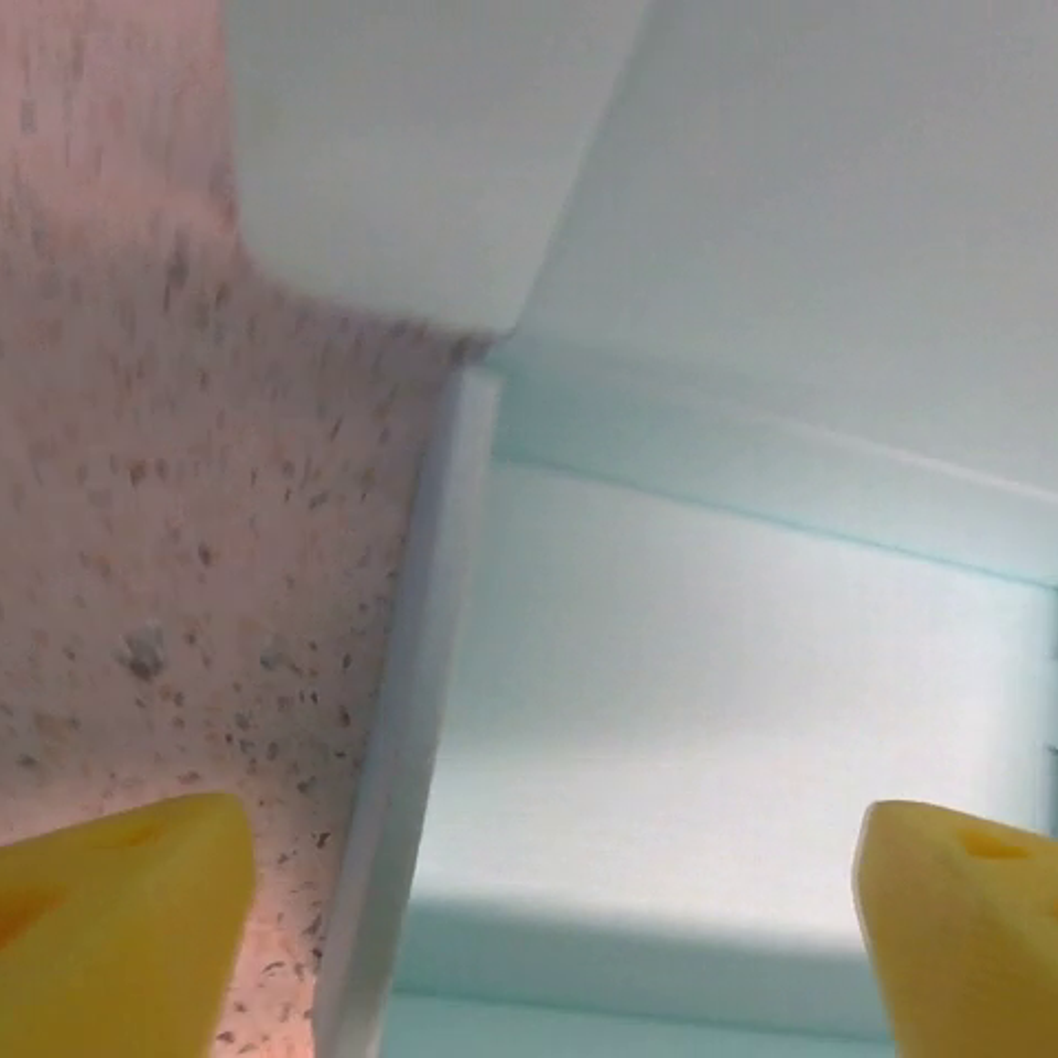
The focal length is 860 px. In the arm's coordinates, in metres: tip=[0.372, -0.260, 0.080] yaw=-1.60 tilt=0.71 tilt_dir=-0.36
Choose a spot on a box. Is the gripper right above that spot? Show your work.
Box: pixel (834, 497)
Spot straight below the gripper: (456, 783)
Offset right in the picture ~ 0.068 m
Offset up in the picture ~ 0.054 m
Picture right, in the arm's axes = (cos(yaw), sin(yaw)) = (cos(-1.60), sin(-1.60)) = (-0.029, -1.000)
Picture up, in the arm's axes = (-sin(yaw), cos(yaw)) = (1.000, -0.029)
Move = offset right * picture right + offset up * picture up = 0.068 * (-0.029, -1.000) + 0.054 * (1.000, -0.029) = (0.052, -0.070) m
New position = tip + move = (0.372, -0.260) + (0.052, -0.070) = (0.424, -0.330) m
Length of the move = sqrt(0.052**2 + (-0.070)**2) = 0.087 m
Lined up (within 0.02 m)? 0.087 >= 0.02, so no
